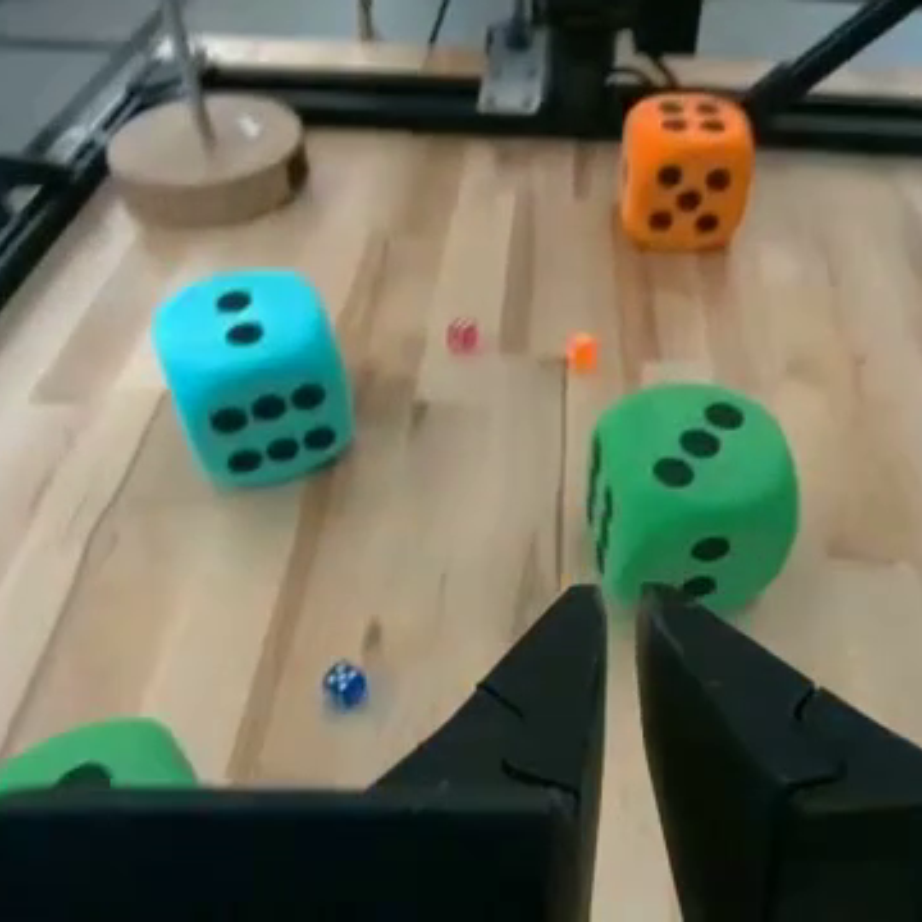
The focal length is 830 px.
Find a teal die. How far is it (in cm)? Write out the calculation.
Position in the image: (247, 347)
Edges: (222, 274), (290, 478)
Size in the image = sqrt((290 - 222)**2 + (478 - 274)**2) = 215 px
Physical size ~ 10.8 cm
Depth = focal length * physical size / size in the image = 830 * 10.8 / 215 = 41.7 cm
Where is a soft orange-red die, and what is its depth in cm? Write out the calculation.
Position in the image: (685, 142)
Edges: (686, 93), (686, 249)
Size in the image = 249 - 93 = 156 px
Physical size ~ 10.4 cm
Depth = focal length * physical size / size in the image = 830 * 10.4 / 156 = 55.3 cm
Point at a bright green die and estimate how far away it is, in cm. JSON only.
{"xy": [116, 754], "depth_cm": 25.2}
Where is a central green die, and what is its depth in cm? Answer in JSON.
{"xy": [690, 482], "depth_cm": 33.6}
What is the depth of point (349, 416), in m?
0.426
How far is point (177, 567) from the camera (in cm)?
39.5
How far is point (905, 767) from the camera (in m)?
0.061
